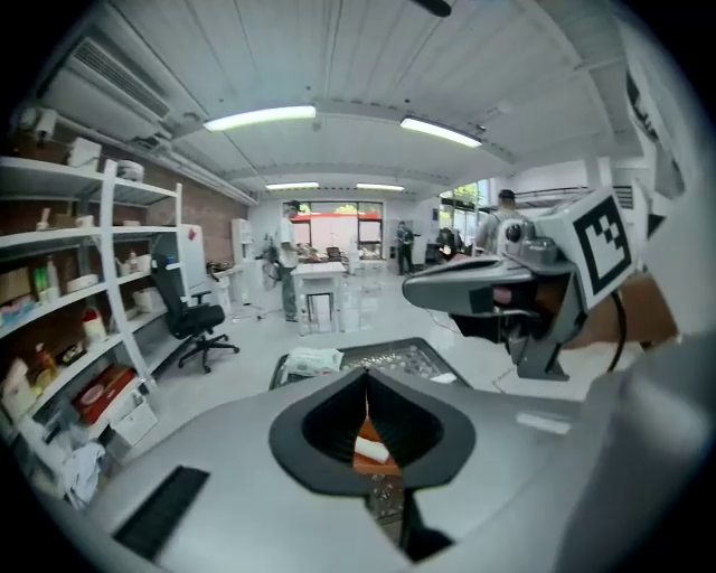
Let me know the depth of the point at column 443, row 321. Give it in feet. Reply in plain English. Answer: In this image, the depth of the point at column 443, row 321 is roughly 7.3ft.
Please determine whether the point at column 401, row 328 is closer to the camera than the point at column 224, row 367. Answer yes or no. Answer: no
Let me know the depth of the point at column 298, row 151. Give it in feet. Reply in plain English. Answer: The image puts the point at column 298, row 151 at a depth of 8.4ft.
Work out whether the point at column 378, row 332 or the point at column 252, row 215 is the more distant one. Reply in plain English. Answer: Comparing how far the point at column 378, row 332 and the point at column 252, row 215 are from the camera, the farther is the point at column 252, row 215.
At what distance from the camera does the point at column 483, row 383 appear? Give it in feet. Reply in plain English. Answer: Seen from the camera, the point at column 483, row 383 lies at a depth of 3.7ft.
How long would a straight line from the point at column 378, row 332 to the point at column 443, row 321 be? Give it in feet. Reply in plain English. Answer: Measured in 3D, the distance from the point at column 378, row 332 to the point at column 443, row 321 is 3.1ft.
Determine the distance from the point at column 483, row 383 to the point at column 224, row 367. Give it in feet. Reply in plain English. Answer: The distance separating the point at column 483, row 383 and the point at column 224, row 367 is roughly 7.9ft.
